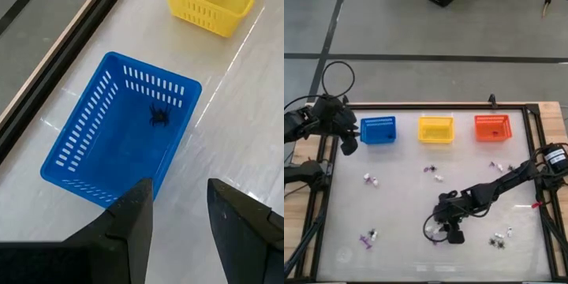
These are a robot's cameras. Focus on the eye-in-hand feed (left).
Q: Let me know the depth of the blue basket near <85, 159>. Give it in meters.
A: Around 0.306 meters.
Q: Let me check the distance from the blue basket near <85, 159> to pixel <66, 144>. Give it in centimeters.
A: Around 4.1 centimeters.
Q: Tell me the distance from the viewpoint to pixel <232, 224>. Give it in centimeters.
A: Around 7.7 centimeters.
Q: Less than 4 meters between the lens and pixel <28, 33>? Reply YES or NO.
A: YES.
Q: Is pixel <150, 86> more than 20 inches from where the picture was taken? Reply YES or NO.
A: NO.
